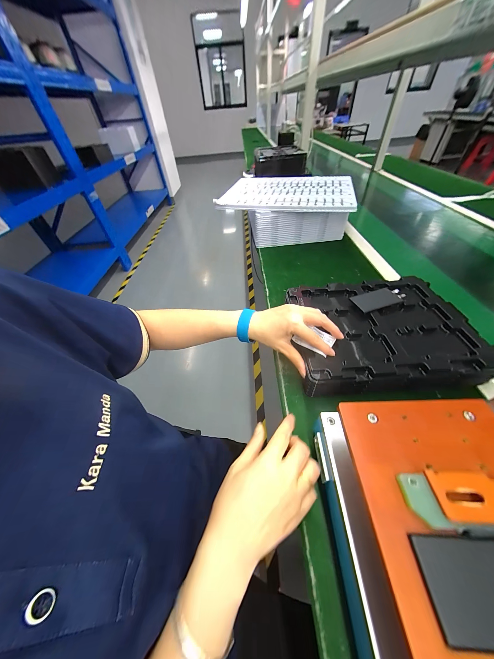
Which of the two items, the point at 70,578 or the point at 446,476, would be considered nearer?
the point at 70,578

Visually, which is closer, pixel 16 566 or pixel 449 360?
pixel 16 566

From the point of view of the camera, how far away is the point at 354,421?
7.87 inches

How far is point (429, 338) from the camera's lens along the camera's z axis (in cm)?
33.9

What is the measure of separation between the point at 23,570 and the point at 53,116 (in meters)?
2.227

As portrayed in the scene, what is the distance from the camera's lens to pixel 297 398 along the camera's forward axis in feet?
1.089

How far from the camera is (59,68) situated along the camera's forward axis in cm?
147.9

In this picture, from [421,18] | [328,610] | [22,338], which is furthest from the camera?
[421,18]

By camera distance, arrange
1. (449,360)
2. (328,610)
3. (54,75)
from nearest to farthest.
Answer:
(328,610), (449,360), (54,75)

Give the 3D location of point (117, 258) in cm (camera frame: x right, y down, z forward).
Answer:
(-124.9, -68.8, 201.8)

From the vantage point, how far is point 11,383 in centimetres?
13.8

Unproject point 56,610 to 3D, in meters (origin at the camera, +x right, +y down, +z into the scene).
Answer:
(-0.102, 0.150, 0.112)

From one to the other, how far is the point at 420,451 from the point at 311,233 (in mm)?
629

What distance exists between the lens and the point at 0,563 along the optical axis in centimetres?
10.7

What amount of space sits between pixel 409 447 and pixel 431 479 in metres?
0.028

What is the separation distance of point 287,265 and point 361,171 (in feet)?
6.901

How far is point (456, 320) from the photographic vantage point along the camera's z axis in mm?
339

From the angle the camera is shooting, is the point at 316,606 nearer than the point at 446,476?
No

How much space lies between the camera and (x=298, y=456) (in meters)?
0.231

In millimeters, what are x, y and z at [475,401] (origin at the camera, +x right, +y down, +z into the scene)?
(218, 69, 200)

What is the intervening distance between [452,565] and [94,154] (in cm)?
266.9

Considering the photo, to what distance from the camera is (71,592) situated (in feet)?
0.390

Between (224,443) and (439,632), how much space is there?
1.199 ft
